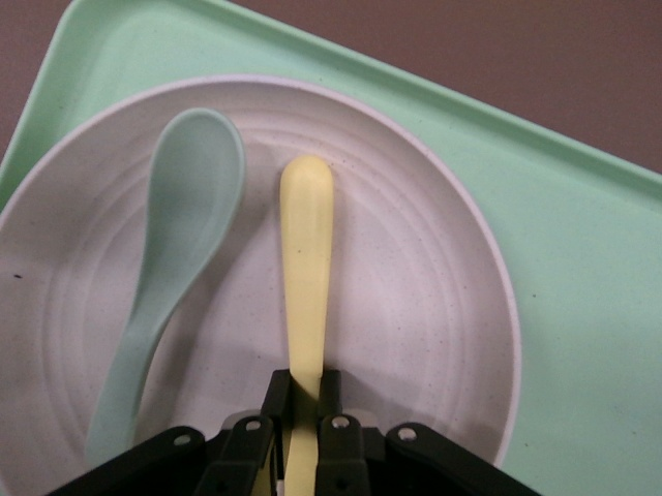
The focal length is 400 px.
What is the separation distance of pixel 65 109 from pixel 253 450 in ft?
0.529

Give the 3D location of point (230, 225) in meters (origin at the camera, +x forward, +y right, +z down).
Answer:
(0.149, -0.039, -0.009)

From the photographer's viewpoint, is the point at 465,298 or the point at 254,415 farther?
the point at 465,298

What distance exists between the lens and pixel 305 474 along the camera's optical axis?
148 millimetres

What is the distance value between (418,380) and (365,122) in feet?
0.330

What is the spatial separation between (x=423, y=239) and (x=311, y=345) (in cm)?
5.9

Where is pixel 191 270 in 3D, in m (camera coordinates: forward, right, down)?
(0.150, -0.053, 0.008)

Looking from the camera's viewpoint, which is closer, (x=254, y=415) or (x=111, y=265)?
(x=254, y=415)

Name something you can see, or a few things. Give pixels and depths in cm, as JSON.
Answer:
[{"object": "fork", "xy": [306, 268], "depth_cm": 14.7}, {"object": "spoon", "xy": [177, 238], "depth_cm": 15.0}, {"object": "plate", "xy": [414, 309], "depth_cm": 15.8}]

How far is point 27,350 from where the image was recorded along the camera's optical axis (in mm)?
153

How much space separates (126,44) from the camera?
17.2 cm

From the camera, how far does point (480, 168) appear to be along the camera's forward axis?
6.35 inches

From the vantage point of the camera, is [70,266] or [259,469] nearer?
[259,469]

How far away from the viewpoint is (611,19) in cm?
16.1

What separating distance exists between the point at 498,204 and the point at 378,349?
0.076 m

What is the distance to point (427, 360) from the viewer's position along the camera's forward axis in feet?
0.518

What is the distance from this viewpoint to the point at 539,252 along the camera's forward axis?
159 mm

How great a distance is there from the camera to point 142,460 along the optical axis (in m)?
0.102
